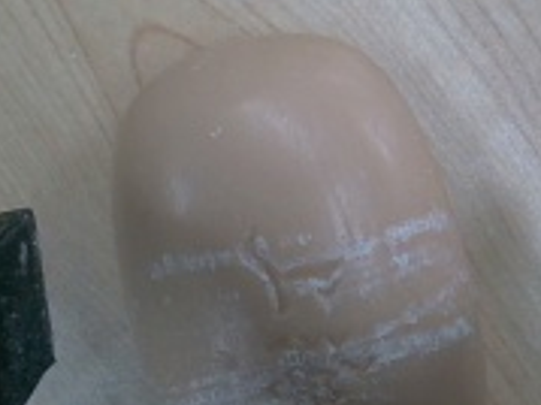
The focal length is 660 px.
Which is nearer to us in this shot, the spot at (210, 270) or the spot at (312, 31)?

the spot at (210, 270)

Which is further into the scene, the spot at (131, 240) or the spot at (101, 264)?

the spot at (101, 264)

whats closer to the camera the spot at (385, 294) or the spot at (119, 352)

the spot at (385, 294)

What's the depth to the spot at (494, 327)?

~127 millimeters

